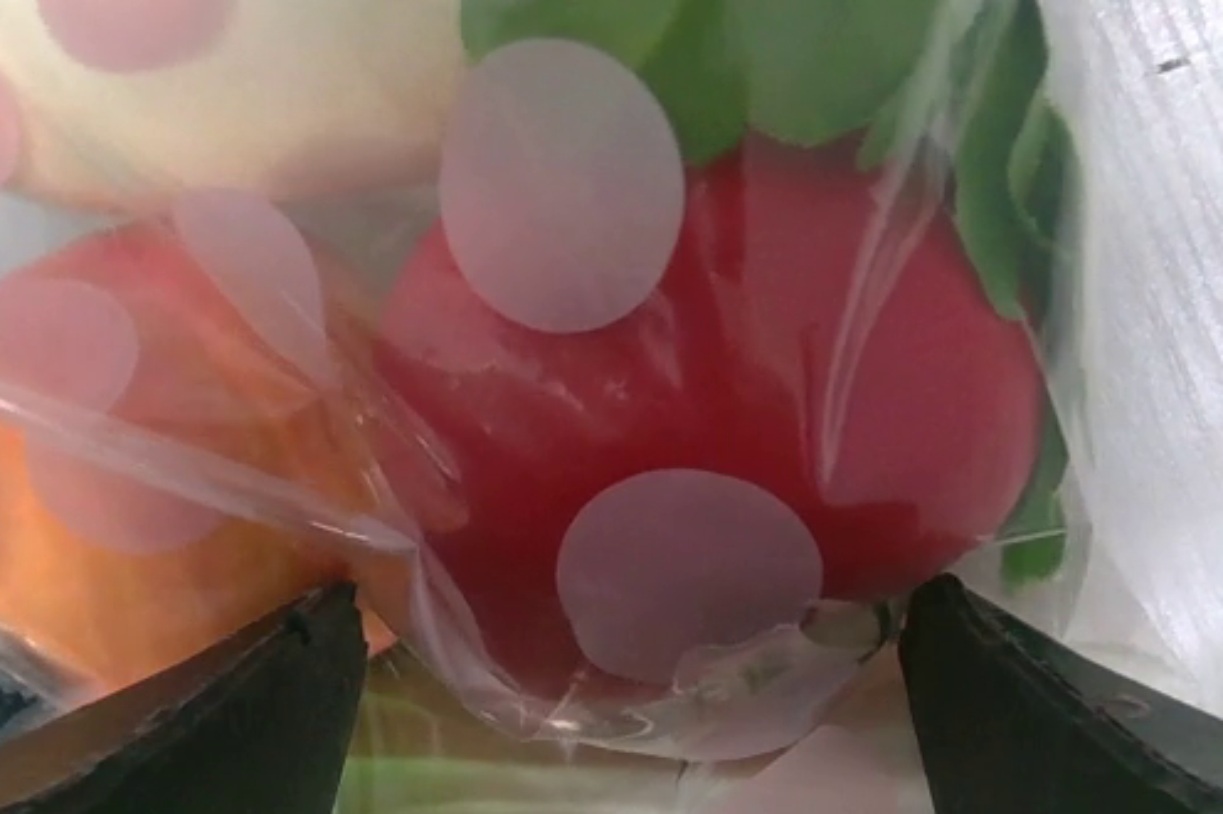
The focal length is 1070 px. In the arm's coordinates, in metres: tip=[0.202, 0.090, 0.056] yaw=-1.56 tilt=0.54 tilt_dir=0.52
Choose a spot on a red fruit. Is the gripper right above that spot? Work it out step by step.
Red fruit: at (713, 388)
Going straight down, the gripper lands at: (621, 587)
Offset right in the image ≈ 0.013 m
Offset up in the image ≈ 0.034 m
Image right, in the arm's axes = (cos(yaw), sin(yaw)) = (cos(-1.56), sin(-1.56)) = (0.011, -1.000)
Image up, in the arm's axes = (-sin(yaw), cos(yaw)) = (1.000, 0.011)
Move = offset right * image right + offset up * image up = 0.013 * (0.011, -1.000) + 0.034 * (1.000, 0.011) = (0.034, -0.013) m
Goal = tip + move = (0.202, 0.090) + (0.034, -0.013) = (0.236, 0.077) m
Distance to move = sqrt(0.034^2 + (-0.013)^2) = 0.036 m
Lined up (within 0.02 m)? 0.036 >= 0.02, so no
